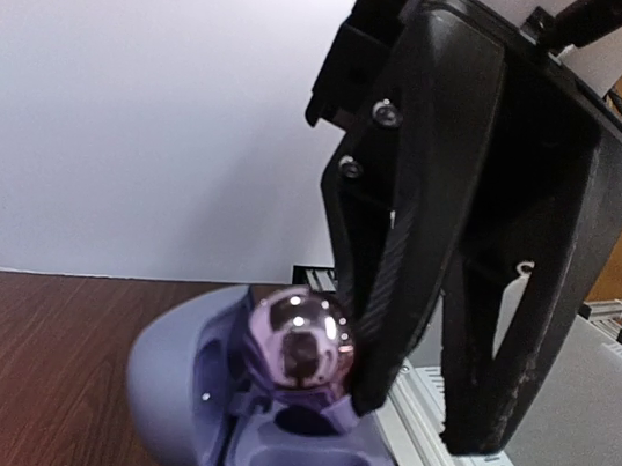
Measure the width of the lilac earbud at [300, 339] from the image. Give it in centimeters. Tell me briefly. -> About 1.8 centimeters across.
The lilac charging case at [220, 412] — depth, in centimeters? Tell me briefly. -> The camera is 6.1 centimeters from the lilac charging case at [220, 412].
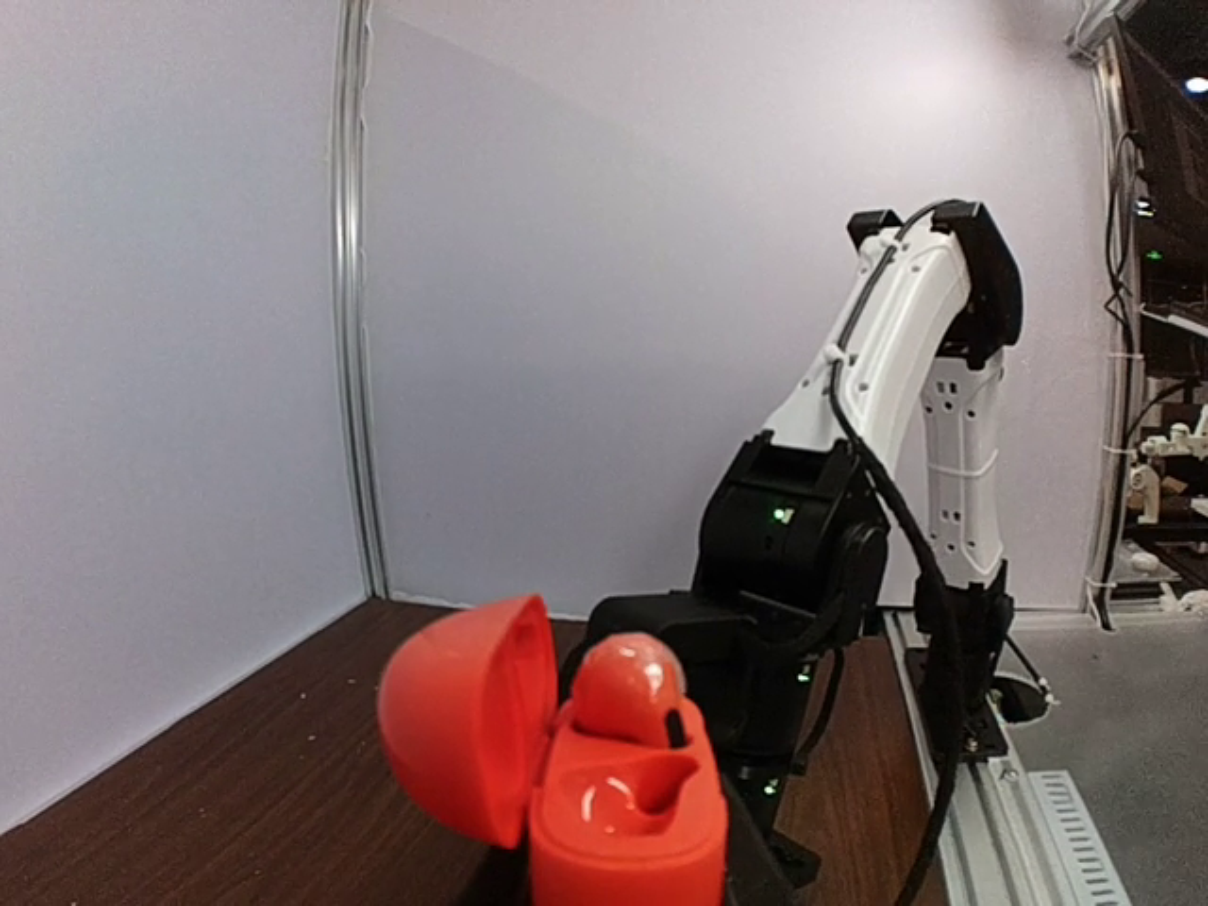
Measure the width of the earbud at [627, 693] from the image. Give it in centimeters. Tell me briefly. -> About 1.4 centimeters across.
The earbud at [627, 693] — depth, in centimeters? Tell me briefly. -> The camera is 7.3 centimeters from the earbud at [627, 693].
